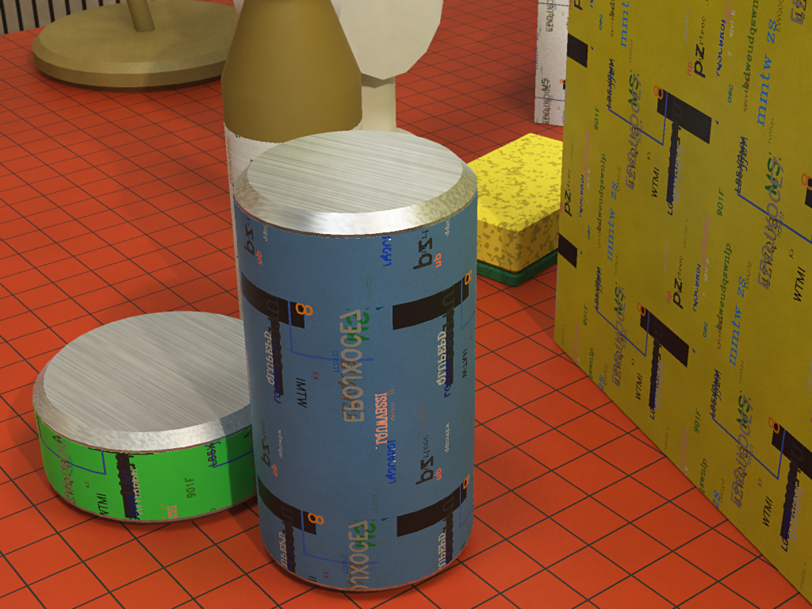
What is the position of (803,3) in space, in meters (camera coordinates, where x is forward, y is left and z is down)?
(0.340, -0.101, -0.076)

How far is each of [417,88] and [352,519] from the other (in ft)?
1.48

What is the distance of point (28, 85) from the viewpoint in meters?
0.80

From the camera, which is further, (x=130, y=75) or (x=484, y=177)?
(x=130, y=75)

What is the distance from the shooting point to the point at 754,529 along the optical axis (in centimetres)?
40.8

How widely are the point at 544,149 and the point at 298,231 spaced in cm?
30.5

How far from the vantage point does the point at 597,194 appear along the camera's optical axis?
46.5 centimetres

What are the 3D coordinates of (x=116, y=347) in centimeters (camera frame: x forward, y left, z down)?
(45.3, 9.8, 1.5)

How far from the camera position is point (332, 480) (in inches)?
14.62

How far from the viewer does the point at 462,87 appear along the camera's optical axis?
2.581 ft

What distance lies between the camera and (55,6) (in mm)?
3261

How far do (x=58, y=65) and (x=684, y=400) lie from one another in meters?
0.49

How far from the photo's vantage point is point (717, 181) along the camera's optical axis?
1.287 feet

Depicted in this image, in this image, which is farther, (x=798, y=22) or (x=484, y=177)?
(x=484, y=177)

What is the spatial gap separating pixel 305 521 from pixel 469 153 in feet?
1.15

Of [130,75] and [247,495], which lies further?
[130,75]

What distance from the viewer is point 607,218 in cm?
46.2
